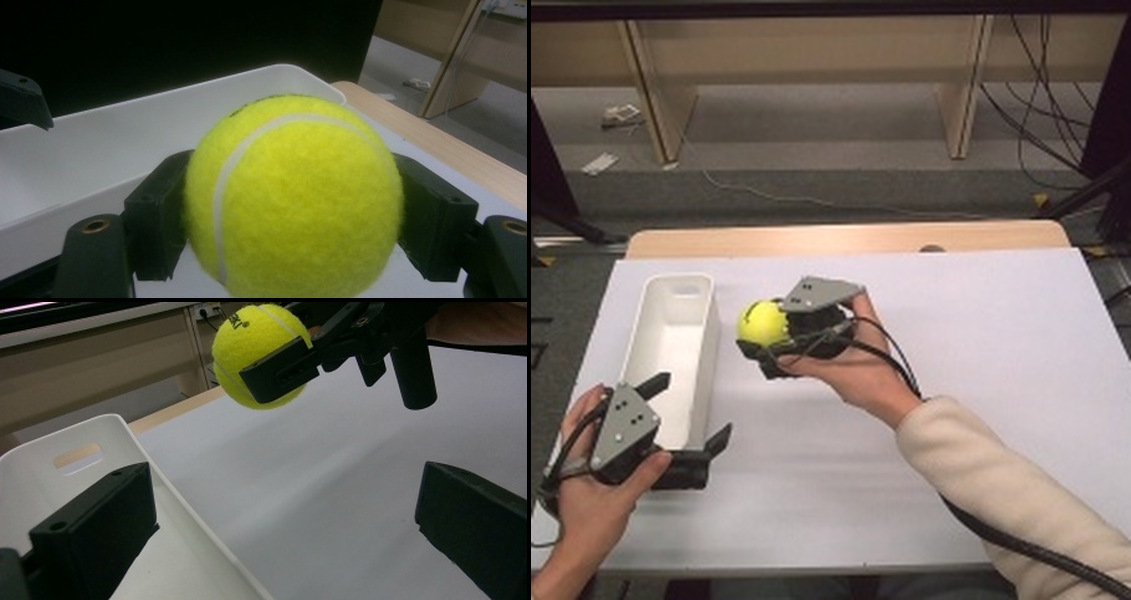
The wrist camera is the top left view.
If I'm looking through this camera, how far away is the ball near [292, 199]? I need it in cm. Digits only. 6.4
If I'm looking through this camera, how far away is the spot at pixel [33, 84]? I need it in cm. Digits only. 12.6
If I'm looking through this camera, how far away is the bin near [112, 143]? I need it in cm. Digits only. 23.0
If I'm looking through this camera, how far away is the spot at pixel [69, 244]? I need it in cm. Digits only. 5.6
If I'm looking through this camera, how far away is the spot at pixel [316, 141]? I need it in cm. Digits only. 6.7
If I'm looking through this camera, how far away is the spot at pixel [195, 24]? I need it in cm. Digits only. 102.8
